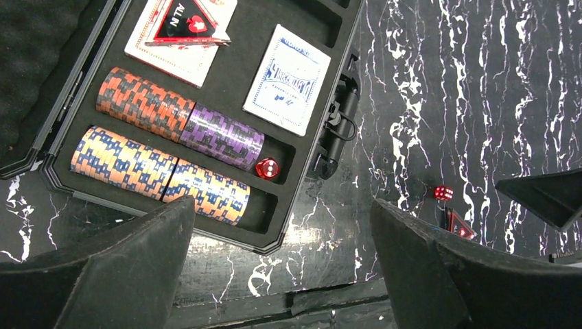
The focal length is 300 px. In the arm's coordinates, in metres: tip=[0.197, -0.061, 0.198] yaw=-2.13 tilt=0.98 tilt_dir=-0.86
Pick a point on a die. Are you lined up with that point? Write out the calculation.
Die: pixel (268, 168)
Going straight down, the gripper lands at: (228, 192)
Gap right in the picture ≈ 0.043 m
Gap up in the picture ≈ 0.022 m
Picture right, in the arm's axes = (cos(yaw), sin(yaw)) = (cos(-2.13), sin(-2.13)) = (-0.531, -0.848)
Picture up, in the arm's axes = (-sin(yaw), cos(yaw)) = (0.848, -0.531)
Move = gap right * picture right + gap up * picture up = 0.043 * (-0.531, -0.848) + 0.022 * (0.848, -0.531) = (-0.004, -0.048) m
Target = tip + move = (0.197, -0.061) + (-0.004, -0.048) = (0.193, -0.109) m
Distance to move = sqrt((-0.004)^2 + (-0.048)^2) = 0.048 m
Lined up (within 0.02 m)? 0.048 >= 0.02, so no
